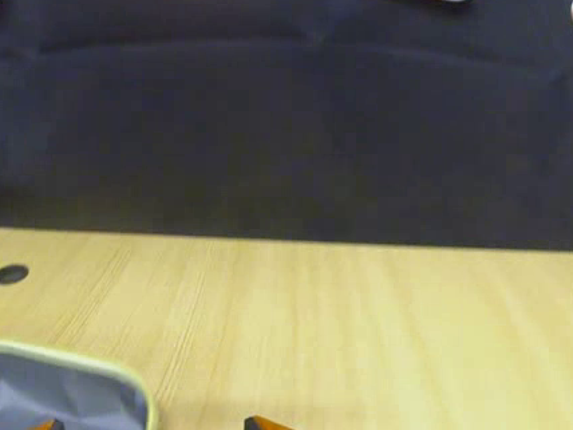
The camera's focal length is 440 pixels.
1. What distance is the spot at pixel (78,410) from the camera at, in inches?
It's 12.4 in away.
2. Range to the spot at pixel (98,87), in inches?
18.4 in.
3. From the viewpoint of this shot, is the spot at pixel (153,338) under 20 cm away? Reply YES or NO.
NO.
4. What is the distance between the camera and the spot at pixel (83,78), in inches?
Looks like 18.0 in.
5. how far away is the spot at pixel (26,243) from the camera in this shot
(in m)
I'd say 0.595 m.
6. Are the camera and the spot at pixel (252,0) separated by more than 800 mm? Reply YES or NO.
NO.
